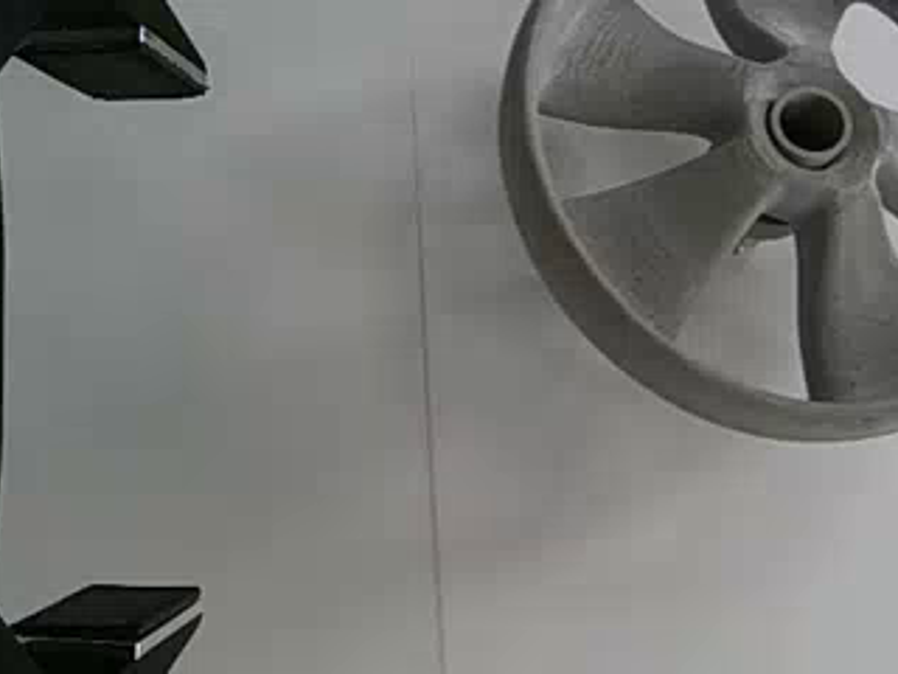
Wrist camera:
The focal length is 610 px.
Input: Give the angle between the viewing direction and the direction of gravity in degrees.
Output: 14
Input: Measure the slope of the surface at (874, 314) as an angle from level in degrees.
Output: 14
